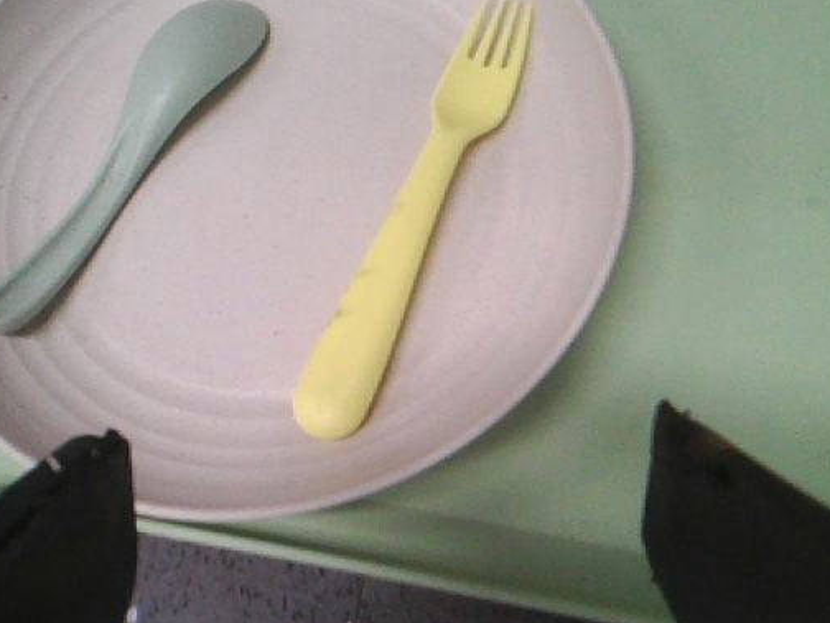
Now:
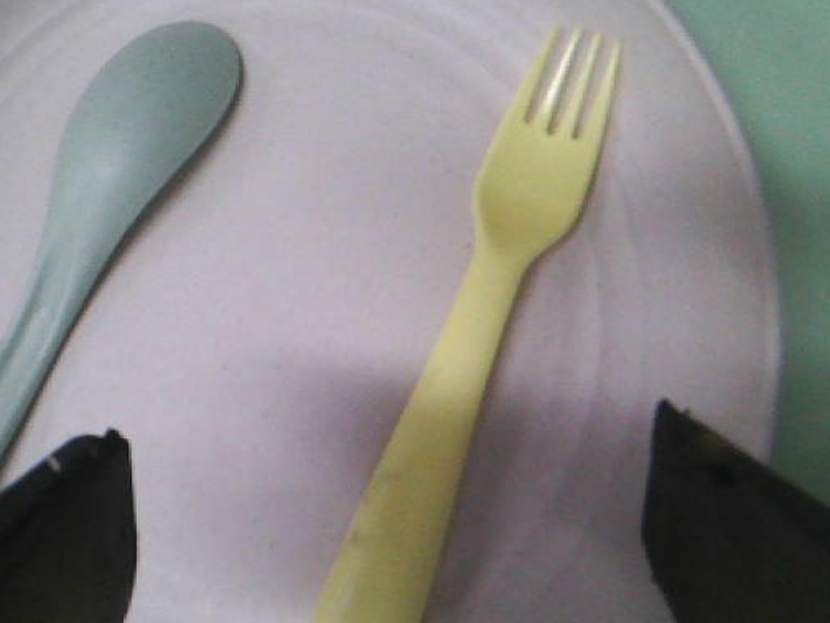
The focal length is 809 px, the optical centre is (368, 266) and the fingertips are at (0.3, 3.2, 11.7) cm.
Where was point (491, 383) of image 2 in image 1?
[440, 223]
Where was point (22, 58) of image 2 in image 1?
[108, 19]
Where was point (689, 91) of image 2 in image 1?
[582, 37]
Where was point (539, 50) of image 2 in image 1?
[477, 12]
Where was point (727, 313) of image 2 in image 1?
[602, 177]
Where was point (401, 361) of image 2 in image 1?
[376, 210]
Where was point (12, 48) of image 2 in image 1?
[102, 12]
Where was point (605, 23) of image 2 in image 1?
out of view
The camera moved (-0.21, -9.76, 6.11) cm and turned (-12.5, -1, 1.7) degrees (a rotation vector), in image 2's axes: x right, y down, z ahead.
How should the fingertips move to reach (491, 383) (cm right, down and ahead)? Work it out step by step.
Match in image 1: (440, 223)
Lens distortion: small
Without the rotation = (440, 223) rotated by (12.5, 1, -1.7) degrees = (453, 38)
Shift in y = 38 - 383 = -345 px
Pixels from centre = 38 - 266 = -228 px
Depth = (focal length * move down - pixels from centre * move ahead) / shift = (809 * (-9.76) - (-228) * 6.11) / (-345) = (-7895.84 - (-1393.08)) / (-345) = -6502.76 / (-345) = 18.8 cm
Right of the camera = (x - centre x) * depth / focal length = (491 - 368) * 18.8 / 809 = 2.9 cm
Down from the camera = (y - centre y) * depth / focal length = (383 - 266) * 18.8 / 809 = 2.7 cm
From the fingertips = (right, down, depth) - fingertips = (2.9, 2.7, 18.8) - (0.3, 3.2, 11.7) = (2.6, -0.5, 7.1) cm
Between the fingers? no
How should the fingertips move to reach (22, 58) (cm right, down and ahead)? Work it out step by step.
Match in image 1: (108, 19)
Lens distortion: small
Without the rotation = (108, 19) rotated by (12.5, 1, -1.7) degrees = (89, -180)
Shift in y = -180 - 58 = -238 px
Pixels from centre = -180 - 266 = -446 px
Depth = (focal length * move down - pixels from centre * move ahead) / shift = (809 * (-9.76) - (-446) * 6.11) / (-238) = (-7895.84 - (-2725.06)) / (-238) = -5170.78 / (-238) = 21.7 cm
Right of the camera = (x - centre x) * depth / focal length = (22 - 368) * 21.7 / 809 = -9.3 cm
Down from the camera = (y - centre y) * depth / focal length = (58 - 266) * 21.7 / 809 = -5.6 cm
From the fingertips = (right, down, depth) - fingertips = (-9.3, -5.6, 21.7) - (0.3, 3.2, 11.7) = (-9.6, -8.8, 10.0) cm
Between the fingers? no
